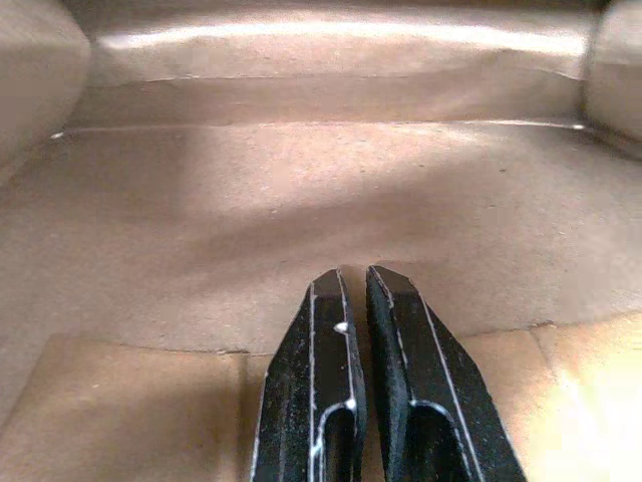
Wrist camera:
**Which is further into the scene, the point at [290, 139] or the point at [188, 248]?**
the point at [290, 139]

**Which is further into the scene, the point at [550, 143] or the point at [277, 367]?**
the point at [550, 143]

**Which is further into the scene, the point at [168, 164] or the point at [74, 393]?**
the point at [168, 164]

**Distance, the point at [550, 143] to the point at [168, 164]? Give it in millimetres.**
131mm

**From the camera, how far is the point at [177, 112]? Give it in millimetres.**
131mm

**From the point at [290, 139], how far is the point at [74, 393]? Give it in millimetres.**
93mm

